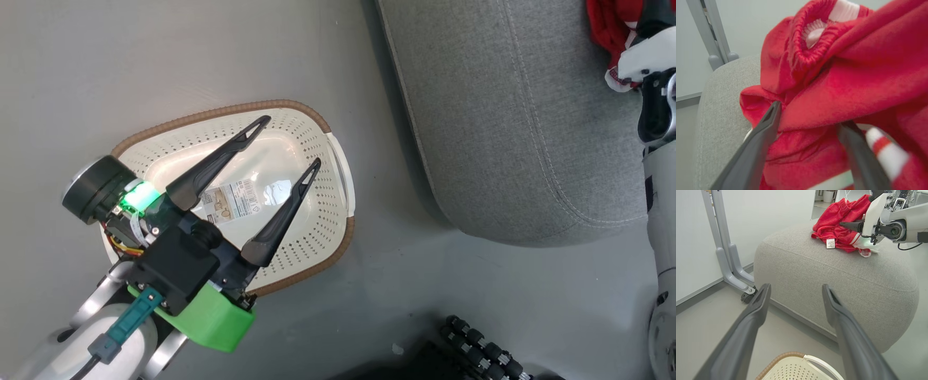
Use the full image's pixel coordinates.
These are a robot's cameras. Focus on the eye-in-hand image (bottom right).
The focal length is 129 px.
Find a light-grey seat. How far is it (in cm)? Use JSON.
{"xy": [834, 277], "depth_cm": 38.2}
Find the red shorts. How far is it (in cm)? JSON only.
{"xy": [834, 221], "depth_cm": 41.2}
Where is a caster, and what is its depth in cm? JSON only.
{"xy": [746, 298], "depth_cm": 68.6}
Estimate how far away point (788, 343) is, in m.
0.558
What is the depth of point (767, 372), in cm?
34.0
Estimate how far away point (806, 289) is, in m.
0.437
